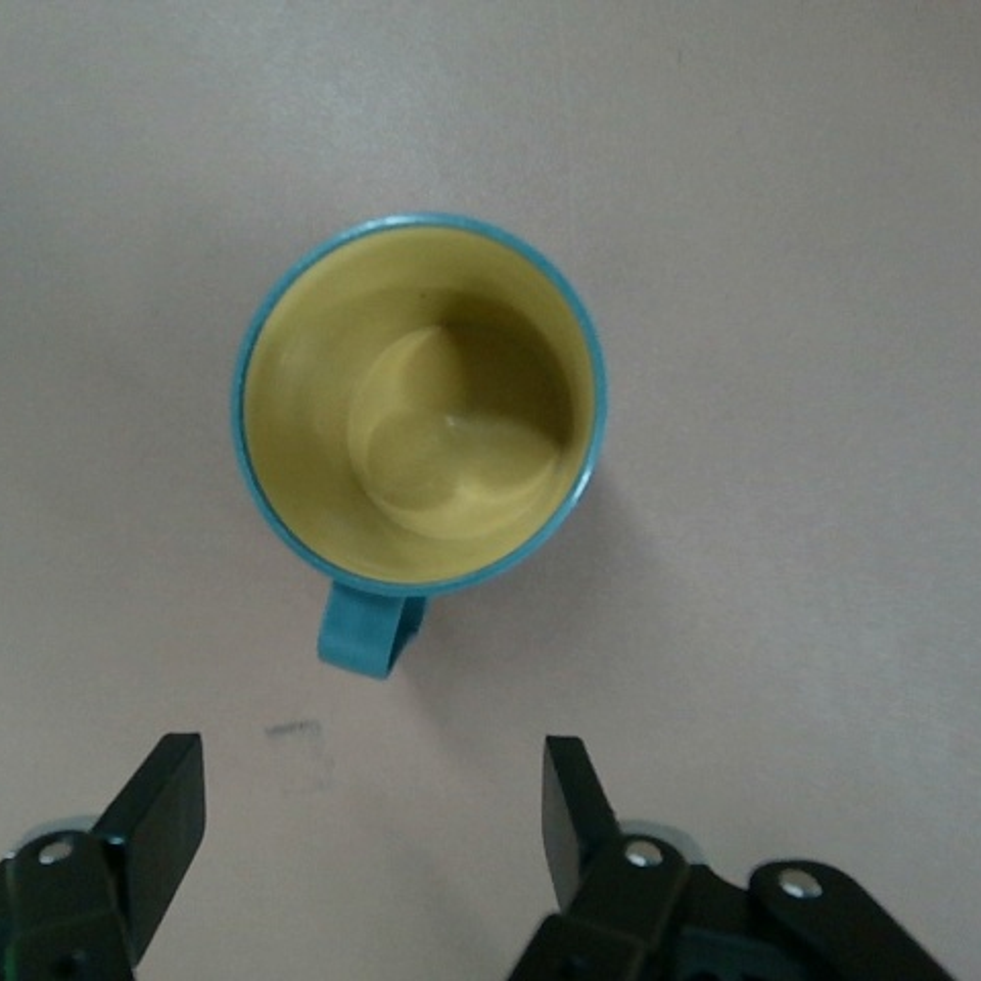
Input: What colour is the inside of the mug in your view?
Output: The inside of the mug is yellow.
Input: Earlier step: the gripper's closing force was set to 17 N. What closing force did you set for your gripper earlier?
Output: 17 N
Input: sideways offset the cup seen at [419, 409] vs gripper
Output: 1.0 centimetres to the right
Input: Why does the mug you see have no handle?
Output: The mug does have a handle, on the side nearest my gripper.
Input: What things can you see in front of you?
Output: I can see a mug on a plain, light-coloured surface, along with the two black fingers of my gripper.
